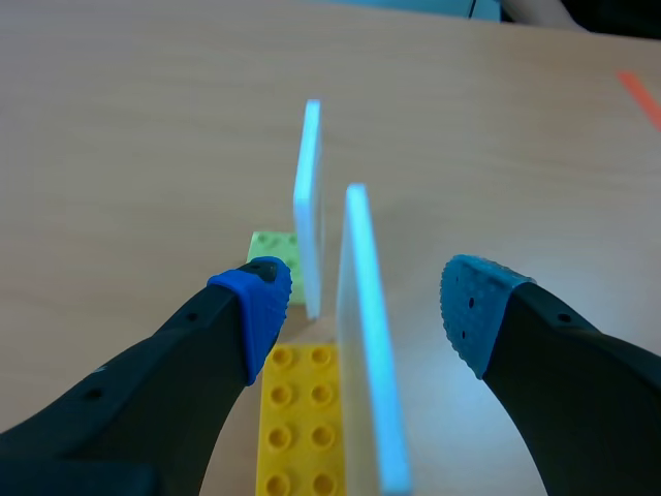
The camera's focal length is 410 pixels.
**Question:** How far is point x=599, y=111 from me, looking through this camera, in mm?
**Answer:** 375mm

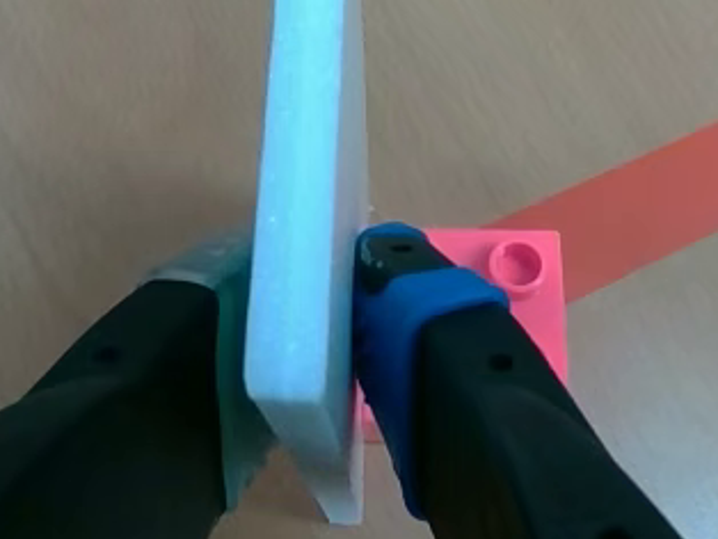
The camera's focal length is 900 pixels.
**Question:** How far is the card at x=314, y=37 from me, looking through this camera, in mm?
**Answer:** 85mm

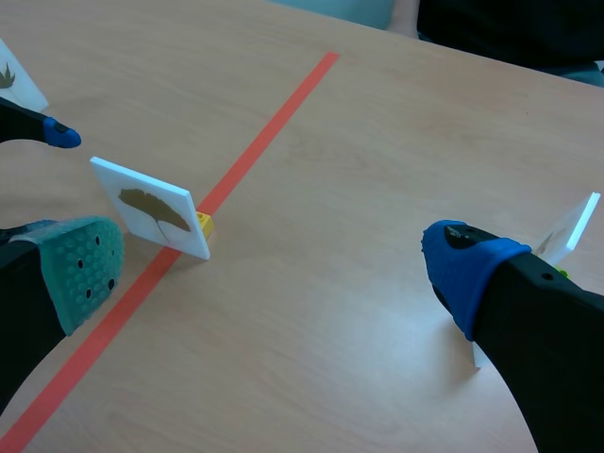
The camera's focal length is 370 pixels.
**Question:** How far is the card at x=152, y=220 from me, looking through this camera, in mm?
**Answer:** 345mm

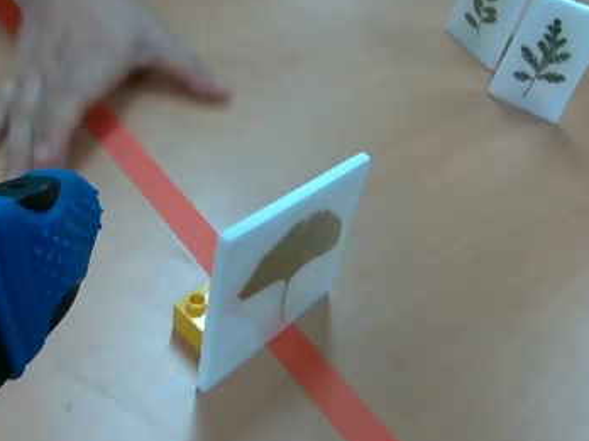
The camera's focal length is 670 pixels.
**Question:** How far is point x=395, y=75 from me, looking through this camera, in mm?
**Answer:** 499mm

